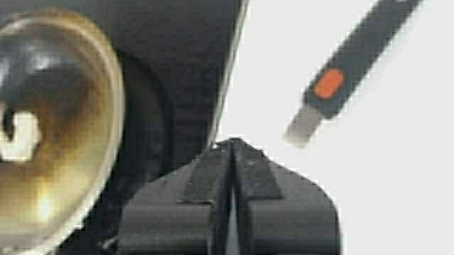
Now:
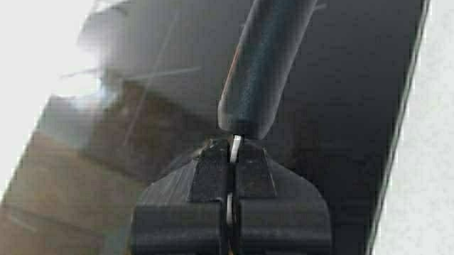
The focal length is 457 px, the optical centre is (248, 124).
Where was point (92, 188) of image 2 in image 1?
out of view
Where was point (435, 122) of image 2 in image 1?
[291, 20]
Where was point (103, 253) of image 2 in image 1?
out of view
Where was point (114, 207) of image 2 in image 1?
out of view
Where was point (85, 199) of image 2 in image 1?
out of view
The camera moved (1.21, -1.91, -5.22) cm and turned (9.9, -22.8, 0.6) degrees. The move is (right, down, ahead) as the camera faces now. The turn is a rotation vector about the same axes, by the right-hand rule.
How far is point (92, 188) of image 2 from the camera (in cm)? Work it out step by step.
Match in image 1: out of view, so can't triangulate
Estimated depth ~ 66.2 cm
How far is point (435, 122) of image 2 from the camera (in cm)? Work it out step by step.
Match in image 1: (291, 20)
Lens distortion: small
With the camera's turn undone = (291, 20) rotated by (-9.9, 22.8, -0.6) degrees = (488, 92)
Disparity in x = 488 - 435 = 53 px
Pixels from centre = 488 - 248 = 240 px
Depth = (focal length * move right - pixels from centre * move ahead) / disparity = (457 * 1.21 - 240 * (-5.22)) / 53 = (552.97 - (-1252.8)) / 53 = 1805.77 / 53 = 34.1 cm
